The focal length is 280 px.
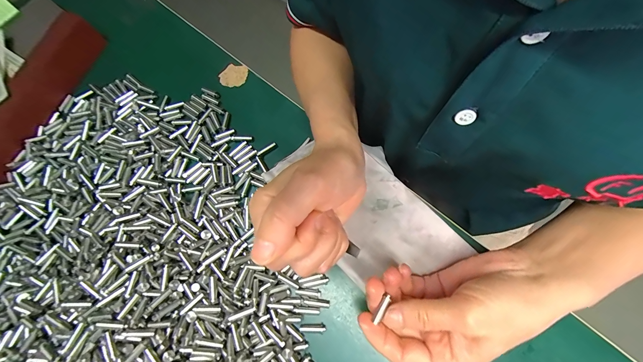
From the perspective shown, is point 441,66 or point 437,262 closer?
point 441,66

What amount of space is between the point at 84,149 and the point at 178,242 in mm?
142

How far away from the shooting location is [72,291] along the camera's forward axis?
221mm

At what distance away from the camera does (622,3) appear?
0.305 feet

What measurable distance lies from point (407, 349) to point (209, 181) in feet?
0.70

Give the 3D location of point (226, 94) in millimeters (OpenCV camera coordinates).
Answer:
(-102, -93, 300)

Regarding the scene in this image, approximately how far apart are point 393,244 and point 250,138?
6.62 inches

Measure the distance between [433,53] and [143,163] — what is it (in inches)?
10.53

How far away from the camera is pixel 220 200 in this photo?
0.26 metres

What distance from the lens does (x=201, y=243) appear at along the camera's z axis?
24.1 cm

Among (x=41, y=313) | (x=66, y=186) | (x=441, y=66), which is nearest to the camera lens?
(x=441, y=66)

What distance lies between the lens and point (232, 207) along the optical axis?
0.26m

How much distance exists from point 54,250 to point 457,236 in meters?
0.35

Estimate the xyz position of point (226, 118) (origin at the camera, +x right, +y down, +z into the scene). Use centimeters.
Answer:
(-9.6, -6.3, 28.6)

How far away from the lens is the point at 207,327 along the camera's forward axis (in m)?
0.22

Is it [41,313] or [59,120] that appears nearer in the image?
[41,313]

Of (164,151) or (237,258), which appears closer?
(237,258)

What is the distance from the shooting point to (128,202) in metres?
0.26

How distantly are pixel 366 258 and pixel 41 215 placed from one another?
308mm

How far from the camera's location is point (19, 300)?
8.89 inches

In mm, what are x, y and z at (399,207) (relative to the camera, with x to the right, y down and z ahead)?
(70, 24, 250)

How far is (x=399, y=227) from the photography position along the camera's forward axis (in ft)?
0.81

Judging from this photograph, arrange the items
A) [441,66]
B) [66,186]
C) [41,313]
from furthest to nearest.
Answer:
[66,186] → [41,313] → [441,66]
